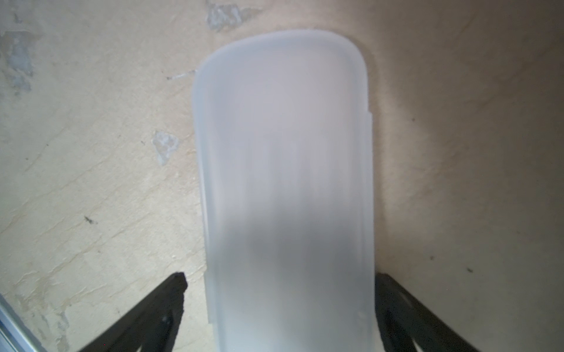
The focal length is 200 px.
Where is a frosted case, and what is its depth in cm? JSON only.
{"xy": [284, 152], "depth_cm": 9.9}
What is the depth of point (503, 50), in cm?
7.9
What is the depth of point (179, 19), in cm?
10.2
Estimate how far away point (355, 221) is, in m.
0.096
